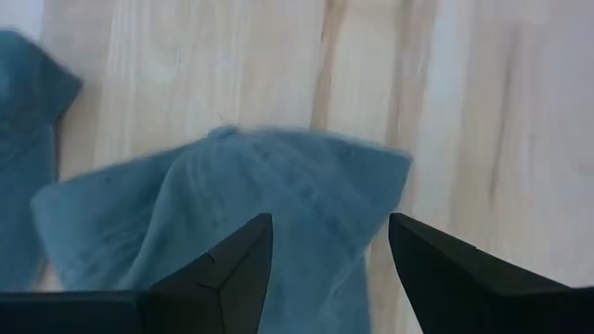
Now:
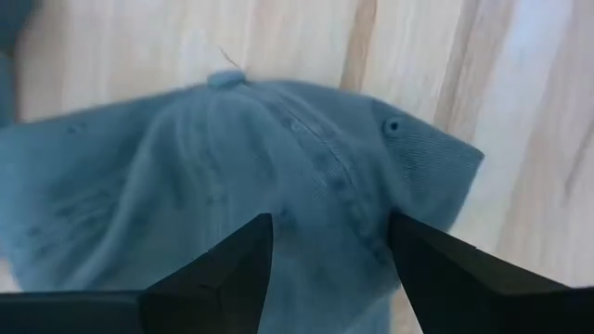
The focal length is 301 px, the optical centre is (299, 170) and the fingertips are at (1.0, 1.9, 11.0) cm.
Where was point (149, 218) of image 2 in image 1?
[170, 239]
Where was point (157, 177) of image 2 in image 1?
[174, 208]
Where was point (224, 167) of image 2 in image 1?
[223, 195]
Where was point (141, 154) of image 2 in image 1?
[162, 191]
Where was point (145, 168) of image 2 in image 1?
[165, 201]
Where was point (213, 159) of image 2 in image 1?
[215, 189]
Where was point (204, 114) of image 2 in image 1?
[207, 157]
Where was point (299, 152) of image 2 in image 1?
[276, 177]
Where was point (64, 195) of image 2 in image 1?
[105, 227]
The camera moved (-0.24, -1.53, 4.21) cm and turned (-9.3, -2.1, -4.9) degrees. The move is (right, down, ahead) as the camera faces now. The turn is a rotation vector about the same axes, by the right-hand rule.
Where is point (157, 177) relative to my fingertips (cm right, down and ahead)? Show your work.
Match in image 1: (174, 208)
Lens distortion: small
Corrected for the turn = (174, 208) rotated by (9.3, 2.1, 4.9) degrees = (187, 149)
Shift in x = 187 - 157 = 30 px
Pixels from centre = 187 - 299 = -112 px
Depth = (focal length * move right - pixels from centre * move ahead) / shift = (301 * (-0.24) - (-112) * 4.21) / 30 = (-72.24 - (-471.52)) / 30 = 399.28 / 30 = 13.3 cm
Right of the camera = (x - centre x) * depth / focal length = (157 - 299) * 13.3 / 301 = -6.3 cm
Down from the camera = (y - centre y) * depth / focal length = (177 - 170) * 13.3 / 301 = 0.3 cm
Offset = (right, down, depth) - fingertips = (-6.3, 0.3, 13.3) - (1.0, 1.9, 11.0) = (-7.3, -1.6, 2.3) cm
Between the fingers? no
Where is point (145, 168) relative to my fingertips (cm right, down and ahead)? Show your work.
Match in image 1: (165, 201)
Lens distortion: small
Corrected for the turn = (165, 201) rotated by (9.3, 2.1, 4.9) degrees = (178, 141)
Shift in x = 178 - 145 = 33 px
Pixels from centre = 178 - 299 = -121 px
Depth = (focal length * move right - pixels from centre * move ahead) / shift = (301 * (-0.24) - (-121) * 4.21) / 33 = (-72.24 - (-509.41)) / 33 = 437.17 / 33 = 13.2 cm
Right of the camera = (x - centre x) * depth / focal length = (145 - 299) * 13.2 / 301 = -6.8 cm
Down from the camera = (y - centre y) * depth / focal length = (168 - 170) * 13.2 / 301 = -0.1 cm
Offset = (right, down, depth) - fingertips = (-6.8, -0.1, 13.2) - (1.0, 1.9, 11.0) = (-7.8, -2.0, 2.2) cm
Between the fingers? no
